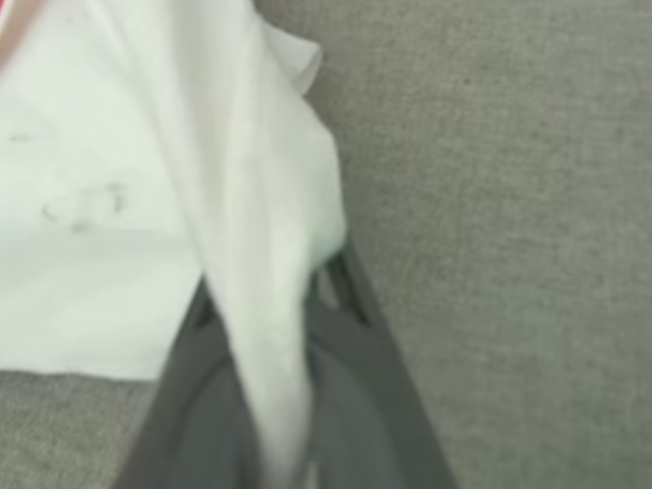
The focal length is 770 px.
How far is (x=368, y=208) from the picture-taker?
18.1 centimetres

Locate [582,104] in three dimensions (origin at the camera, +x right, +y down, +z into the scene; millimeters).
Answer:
(62, -34, 186)

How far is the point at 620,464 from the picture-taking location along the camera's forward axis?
15.6 centimetres

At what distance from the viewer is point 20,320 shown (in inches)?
6.41

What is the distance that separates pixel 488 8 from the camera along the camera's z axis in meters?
0.201

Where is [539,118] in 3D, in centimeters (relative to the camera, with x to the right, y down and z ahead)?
(5.2, -3.1, 18.5)

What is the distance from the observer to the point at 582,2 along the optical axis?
0.198 meters

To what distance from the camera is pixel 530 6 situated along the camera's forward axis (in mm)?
199

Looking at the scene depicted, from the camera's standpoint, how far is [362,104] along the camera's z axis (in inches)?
7.56

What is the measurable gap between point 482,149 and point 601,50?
0.042 meters

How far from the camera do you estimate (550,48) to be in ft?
0.634

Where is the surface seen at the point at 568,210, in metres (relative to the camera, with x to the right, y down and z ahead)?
(0.055, -0.008, 0.176)

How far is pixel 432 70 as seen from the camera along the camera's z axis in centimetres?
19.4
